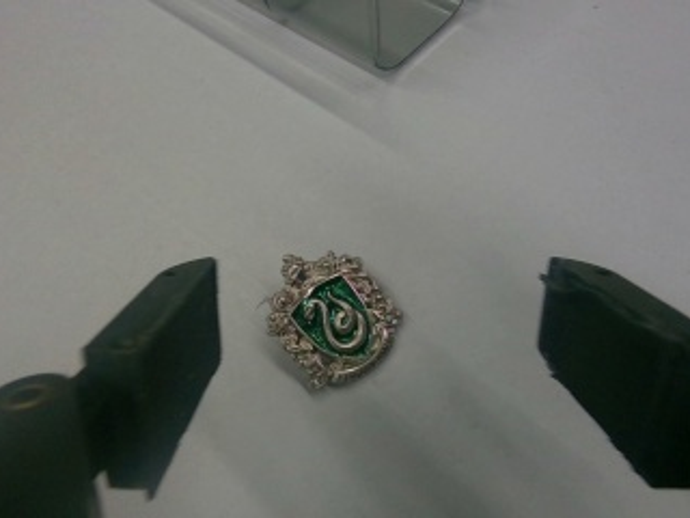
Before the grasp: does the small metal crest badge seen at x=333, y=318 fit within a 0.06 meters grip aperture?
Yes.
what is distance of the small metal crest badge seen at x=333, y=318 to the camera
The camera sees the small metal crest badge seen at x=333, y=318 at a depth of 130 millimeters.
